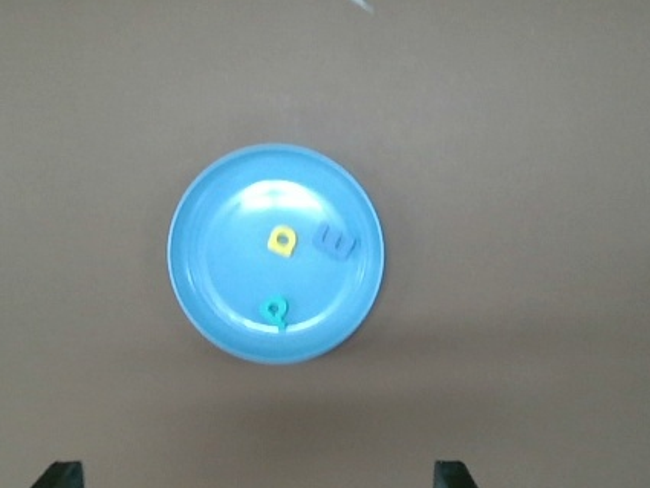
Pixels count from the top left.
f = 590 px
I need the actual distance from the surface at column 328, row 5 to the surface at column 418, row 337, not the on-screen one. Use millimetres.
Roughly 318 mm
distance the surface at column 84, row 348 and the surface at column 640, row 207
Use millimetres.
Roughly 538 mm
The surface at column 418, row 337 — depth, in millimetres?
Roughly 559 mm
How far away from the viewer does the surface at column 640, row 207 sit, in millimetres?
Roughly 547 mm
Can you measure the surface at column 326, row 348 to the surface at column 427, row 230, in millimetres?
Roughly 143 mm
How far is the surface at column 427, row 230 from me, looking through this camera, in millimetres?
Roughly 554 mm
Estimate the camera's range to the surface at column 328, row 5. Use millimetres.
Roughly 544 mm
